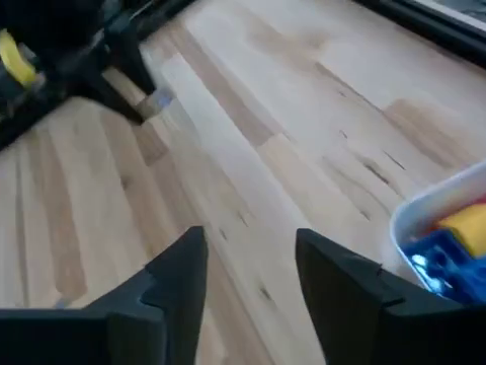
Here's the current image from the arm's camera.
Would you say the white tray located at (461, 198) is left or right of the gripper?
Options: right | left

right

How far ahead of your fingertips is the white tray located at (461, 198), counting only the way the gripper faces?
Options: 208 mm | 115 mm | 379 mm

115 mm

